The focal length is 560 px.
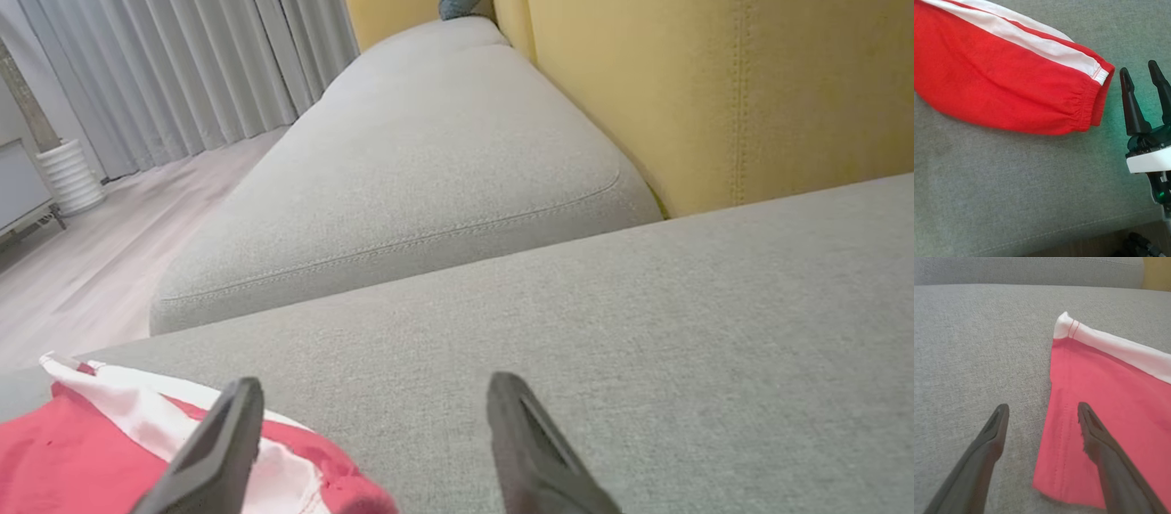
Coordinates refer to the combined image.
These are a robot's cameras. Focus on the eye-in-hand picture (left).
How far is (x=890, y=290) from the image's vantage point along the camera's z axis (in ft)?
0.815

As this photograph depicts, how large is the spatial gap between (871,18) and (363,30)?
2.566 m

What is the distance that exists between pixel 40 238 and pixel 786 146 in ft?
11.226

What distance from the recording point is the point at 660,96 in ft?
1.866

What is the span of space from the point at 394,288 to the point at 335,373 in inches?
4.19

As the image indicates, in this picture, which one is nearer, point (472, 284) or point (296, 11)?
point (472, 284)

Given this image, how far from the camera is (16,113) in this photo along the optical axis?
2.998 meters

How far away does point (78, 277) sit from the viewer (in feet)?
6.347

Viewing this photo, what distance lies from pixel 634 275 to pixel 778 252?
0.216ft

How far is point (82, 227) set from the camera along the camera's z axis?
8.880ft

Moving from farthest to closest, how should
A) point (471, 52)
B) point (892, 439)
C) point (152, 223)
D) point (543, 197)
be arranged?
point (152, 223), point (471, 52), point (543, 197), point (892, 439)

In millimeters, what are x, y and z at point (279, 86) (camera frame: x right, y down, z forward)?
(-1146, -1098, 3692)

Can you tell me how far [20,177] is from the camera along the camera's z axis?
2.569 m

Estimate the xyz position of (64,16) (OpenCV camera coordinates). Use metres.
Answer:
(-2.473, -1.543, 3.439)

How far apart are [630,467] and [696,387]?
0.047m

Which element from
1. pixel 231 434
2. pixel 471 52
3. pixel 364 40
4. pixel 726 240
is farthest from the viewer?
pixel 364 40

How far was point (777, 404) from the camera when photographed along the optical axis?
20.0 centimetres

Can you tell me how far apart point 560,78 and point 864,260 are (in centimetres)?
87.2

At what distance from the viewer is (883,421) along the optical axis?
0.186 metres

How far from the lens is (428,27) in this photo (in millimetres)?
2385

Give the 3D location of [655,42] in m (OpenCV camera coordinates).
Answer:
(0.170, -0.186, 0.558)

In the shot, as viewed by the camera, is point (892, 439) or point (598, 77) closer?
point (892, 439)

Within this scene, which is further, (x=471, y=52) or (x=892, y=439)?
(x=471, y=52)
